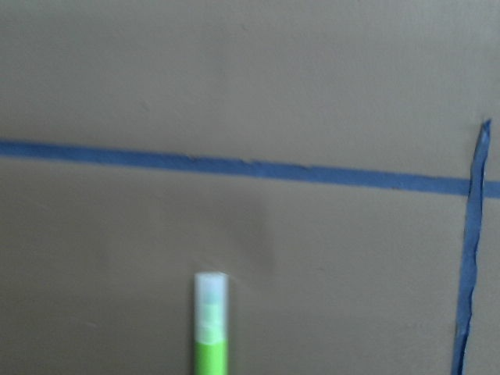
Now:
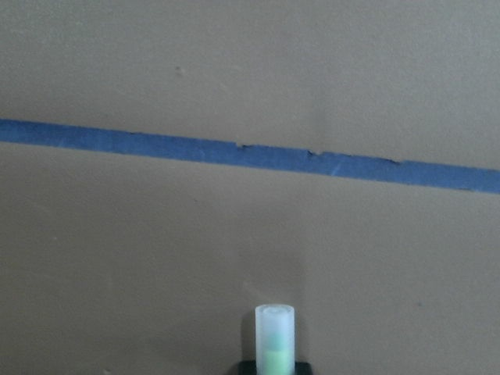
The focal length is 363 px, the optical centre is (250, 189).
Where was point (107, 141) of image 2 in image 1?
[91, 155]
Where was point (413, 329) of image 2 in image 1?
[319, 287]
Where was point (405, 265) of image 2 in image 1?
[312, 241]
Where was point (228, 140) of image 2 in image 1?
[182, 153]
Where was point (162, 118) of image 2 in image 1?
[132, 138]
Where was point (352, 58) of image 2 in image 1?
[272, 91]
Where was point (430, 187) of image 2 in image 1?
[329, 184]
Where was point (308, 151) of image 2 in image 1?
[241, 161]
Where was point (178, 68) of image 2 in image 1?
[143, 100]
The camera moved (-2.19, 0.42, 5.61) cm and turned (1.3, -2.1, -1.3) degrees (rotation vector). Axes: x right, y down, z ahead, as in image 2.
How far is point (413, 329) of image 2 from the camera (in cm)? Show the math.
Same point in image 1: (319, 287)
Lens distortion: small
Corrected for the turn = (319, 287) rotated by (-1.3, 2.1, 1.3) degrees = (331, 298)
Shift in x = 331 - 413 = -82 px
Pixels from centre = 331 - 250 = 81 px
Depth = (focal length · move right - pixels from centre · move ahead) / shift = (363 · (-2.19) - 81 · 5.61) / (-82) = (-794.97 - 454.41) / (-82) = -1249.38 / (-82) = 15.2 cm
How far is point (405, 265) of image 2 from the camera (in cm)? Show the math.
Same point in image 1: (312, 241)
Lens distortion: small
Corrected for the turn = (312, 241) rotated by (-1.3, 2.1, 1.3) degrees = (325, 251)
Shift in x = 325 - 405 = -80 px
Pixels from centre = 325 - 250 = 75 px
Depth = (focal length · move right - pixels from centre · move ahead) / shift = (363 · (-2.19) - 75 · 5.61) / (-80) = (-794.97 - 420.75) / (-80) = -1215.72 / (-80) = 15.2 cm
